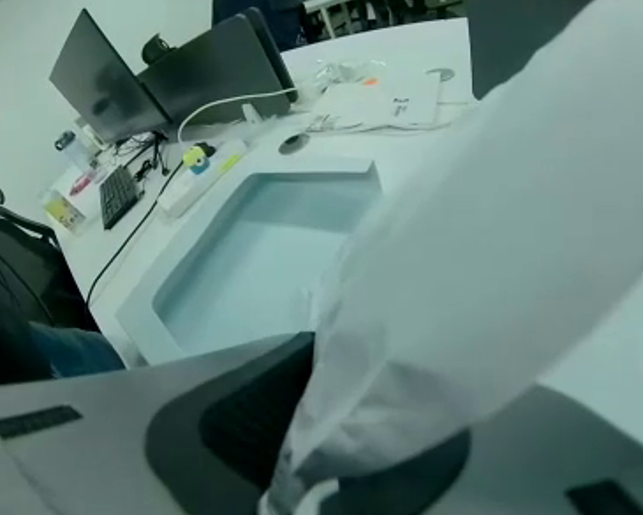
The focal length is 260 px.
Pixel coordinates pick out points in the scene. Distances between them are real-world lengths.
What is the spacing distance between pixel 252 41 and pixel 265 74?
7.9cm

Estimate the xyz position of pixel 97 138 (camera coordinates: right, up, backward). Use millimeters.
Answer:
(-1318, 634, -1160)

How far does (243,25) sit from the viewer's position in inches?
14.97

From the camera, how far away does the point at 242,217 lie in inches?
16.10

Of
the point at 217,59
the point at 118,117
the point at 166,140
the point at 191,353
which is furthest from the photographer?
the point at 166,140

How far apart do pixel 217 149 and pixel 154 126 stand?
10.95 inches

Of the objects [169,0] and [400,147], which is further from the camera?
[169,0]

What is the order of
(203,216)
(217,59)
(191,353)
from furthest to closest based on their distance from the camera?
(217,59) > (203,216) > (191,353)

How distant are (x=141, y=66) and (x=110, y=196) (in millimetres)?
2792

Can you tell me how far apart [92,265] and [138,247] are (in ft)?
0.600

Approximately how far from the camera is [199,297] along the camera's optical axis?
349 mm

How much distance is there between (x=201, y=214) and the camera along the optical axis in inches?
14.06

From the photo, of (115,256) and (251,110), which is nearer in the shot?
(115,256)

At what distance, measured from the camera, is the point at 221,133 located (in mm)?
664

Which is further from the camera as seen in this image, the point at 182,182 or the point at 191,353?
the point at 182,182

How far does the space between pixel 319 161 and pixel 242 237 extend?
0.160 metres

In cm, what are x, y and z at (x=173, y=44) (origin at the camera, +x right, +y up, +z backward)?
(-184.0, 251.4, -231.8)

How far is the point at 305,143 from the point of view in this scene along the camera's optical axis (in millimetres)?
476

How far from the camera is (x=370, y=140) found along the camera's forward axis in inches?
16.19

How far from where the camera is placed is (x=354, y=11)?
7.780 feet

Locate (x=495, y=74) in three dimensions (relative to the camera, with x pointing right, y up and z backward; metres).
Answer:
(0.266, 0.257, -0.295)

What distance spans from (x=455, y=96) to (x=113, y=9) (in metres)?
3.648

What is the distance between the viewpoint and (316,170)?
326mm
